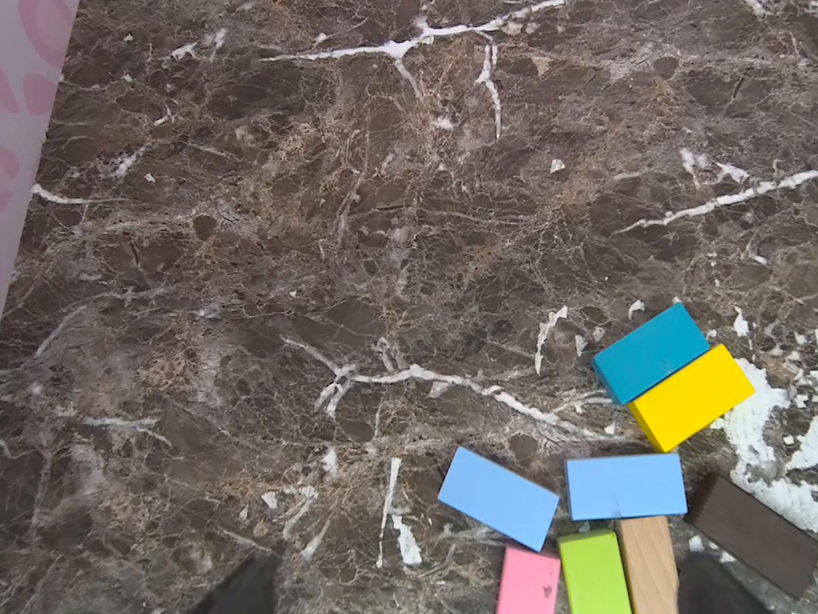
Prompt: Left or right of the gripper: the yellow block at <700, 393>?
Response: right

Prompt: Please say if the pink block at <530, 574> is on the left or right of the tool.
Response: right

Prompt: how far is the hand from the light blue block at <485, 490> at the finger tips
Response: 159 millimetres

